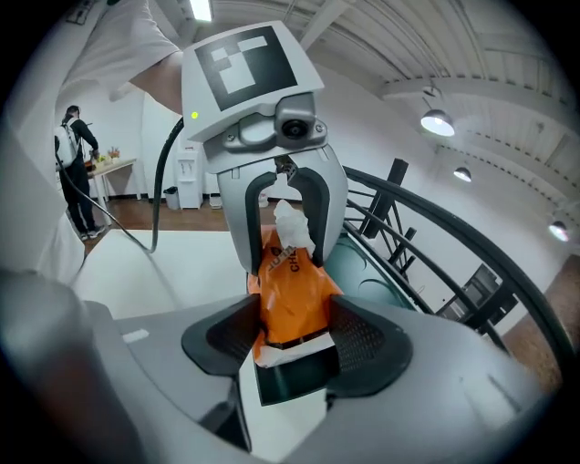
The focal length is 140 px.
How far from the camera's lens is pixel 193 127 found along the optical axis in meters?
0.072

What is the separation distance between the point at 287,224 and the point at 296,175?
0.049 m

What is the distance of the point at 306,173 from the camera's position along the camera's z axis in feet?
0.371

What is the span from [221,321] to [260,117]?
0.138 meters

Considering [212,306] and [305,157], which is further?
[305,157]

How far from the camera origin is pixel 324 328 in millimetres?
106

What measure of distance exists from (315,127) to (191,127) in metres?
0.096

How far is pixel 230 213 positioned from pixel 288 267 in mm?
71

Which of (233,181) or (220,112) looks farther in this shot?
(233,181)

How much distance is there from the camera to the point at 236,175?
0.104 m

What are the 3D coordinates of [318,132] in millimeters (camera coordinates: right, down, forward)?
(23, -81, 97)

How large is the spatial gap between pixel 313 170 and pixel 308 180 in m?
0.015

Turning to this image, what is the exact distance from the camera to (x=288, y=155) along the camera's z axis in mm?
104

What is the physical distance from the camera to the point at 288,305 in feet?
0.353

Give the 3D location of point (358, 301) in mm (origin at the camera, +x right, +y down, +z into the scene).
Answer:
(52, 53, 91)

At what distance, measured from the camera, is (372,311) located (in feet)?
0.229

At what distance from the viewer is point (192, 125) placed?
71 millimetres

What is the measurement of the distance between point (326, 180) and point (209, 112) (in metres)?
0.105

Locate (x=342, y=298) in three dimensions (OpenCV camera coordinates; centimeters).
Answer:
(4.2, 5.4, 10.1)

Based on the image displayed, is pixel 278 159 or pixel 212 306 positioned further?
pixel 278 159

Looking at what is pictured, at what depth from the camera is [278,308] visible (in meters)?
0.107
